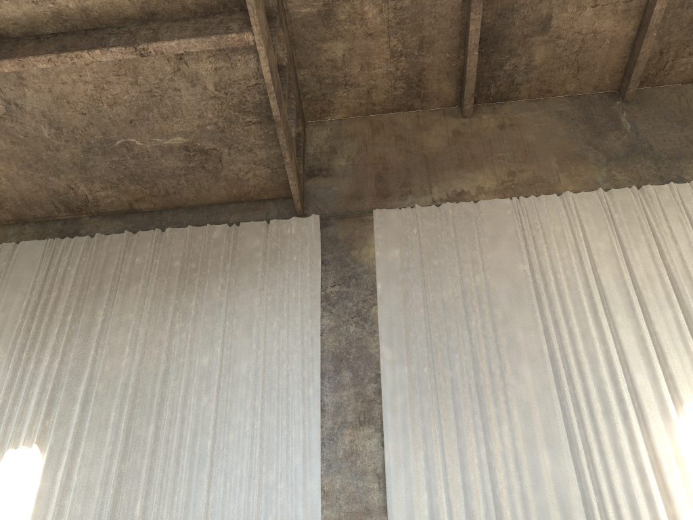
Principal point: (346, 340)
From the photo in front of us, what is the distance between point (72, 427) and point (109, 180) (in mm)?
4690

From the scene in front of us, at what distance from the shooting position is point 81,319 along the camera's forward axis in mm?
10157

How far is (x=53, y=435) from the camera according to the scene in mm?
9004

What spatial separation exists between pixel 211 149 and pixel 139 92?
4.87ft

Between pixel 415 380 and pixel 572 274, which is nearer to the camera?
pixel 415 380

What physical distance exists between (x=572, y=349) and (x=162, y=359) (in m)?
6.40

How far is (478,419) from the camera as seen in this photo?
8.52 meters

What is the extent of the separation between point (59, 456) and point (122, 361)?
5.60 feet

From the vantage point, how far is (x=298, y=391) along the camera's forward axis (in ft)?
29.6

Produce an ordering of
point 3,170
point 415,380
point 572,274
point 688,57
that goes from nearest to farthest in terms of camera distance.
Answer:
point 415,380 → point 572,274 → point 3,170 → point 688,57

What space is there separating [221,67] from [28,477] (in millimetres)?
6771

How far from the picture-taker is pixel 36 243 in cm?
1125

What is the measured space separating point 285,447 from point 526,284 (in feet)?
15.2

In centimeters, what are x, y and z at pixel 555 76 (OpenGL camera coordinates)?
(417, 526, -1184)

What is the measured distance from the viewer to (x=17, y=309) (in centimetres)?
1044

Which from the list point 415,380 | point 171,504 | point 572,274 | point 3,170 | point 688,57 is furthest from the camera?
point 688,57

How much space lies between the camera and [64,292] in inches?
415

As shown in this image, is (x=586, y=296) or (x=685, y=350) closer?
(x=685, y=350)

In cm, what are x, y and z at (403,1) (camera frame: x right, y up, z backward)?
(100, 599, -1053)

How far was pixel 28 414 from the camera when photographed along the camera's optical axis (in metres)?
9.29

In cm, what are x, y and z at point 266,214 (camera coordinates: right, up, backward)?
(-151, 239, -1129)

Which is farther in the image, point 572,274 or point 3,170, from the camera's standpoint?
point 3,170

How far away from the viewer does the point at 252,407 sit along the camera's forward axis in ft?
29.3
